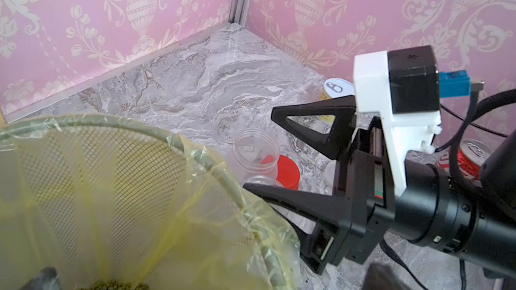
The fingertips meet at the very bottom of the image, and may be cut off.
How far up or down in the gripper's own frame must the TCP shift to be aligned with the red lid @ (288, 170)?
You'd move 9.1 inches down.
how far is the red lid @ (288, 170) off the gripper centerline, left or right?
Best guess: 4.9 inches to the right.
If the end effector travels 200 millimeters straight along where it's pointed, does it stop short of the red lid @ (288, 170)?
yes
